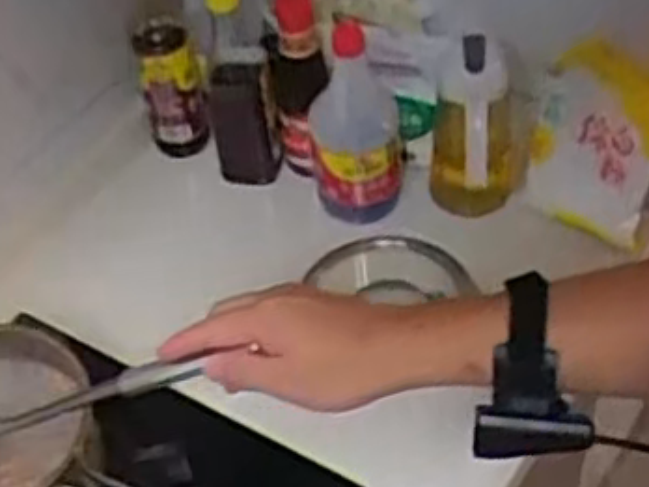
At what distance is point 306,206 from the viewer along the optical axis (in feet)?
4.45

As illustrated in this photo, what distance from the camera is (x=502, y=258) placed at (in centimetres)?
122.9

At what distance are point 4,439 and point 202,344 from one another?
221 millimetres

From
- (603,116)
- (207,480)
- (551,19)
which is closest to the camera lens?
(207,480)

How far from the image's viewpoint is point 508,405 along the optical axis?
2.168 feet

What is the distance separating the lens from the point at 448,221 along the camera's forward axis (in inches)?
48.53

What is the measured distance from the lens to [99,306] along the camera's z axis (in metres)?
1.32

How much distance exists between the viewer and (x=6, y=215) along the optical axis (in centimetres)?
123.2

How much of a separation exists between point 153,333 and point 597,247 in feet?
1.80

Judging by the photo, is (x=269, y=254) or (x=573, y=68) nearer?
(x=573, y=68)

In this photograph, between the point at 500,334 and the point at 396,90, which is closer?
the point at 500,334

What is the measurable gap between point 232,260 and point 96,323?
181 mm

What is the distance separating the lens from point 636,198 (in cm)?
114.0

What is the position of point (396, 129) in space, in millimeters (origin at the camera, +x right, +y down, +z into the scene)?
(79, -125, 1223)

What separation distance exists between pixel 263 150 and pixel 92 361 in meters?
0.39

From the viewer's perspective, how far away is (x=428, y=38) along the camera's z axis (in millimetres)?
1200

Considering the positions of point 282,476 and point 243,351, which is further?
point 282,476

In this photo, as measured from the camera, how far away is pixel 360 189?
3.897 ft

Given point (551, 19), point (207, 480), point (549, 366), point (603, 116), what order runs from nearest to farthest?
point (549, 366)
point (207, 480)
point (603, 116)
point (551, 19)

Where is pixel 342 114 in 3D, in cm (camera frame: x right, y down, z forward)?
(1.9, -13.5, 116.5)

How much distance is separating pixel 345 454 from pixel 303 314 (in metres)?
0.37

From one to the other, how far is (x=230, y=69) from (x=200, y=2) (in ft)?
0.37

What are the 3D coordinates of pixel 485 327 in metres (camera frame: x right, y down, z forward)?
(0.094, 0.049, 0.644)
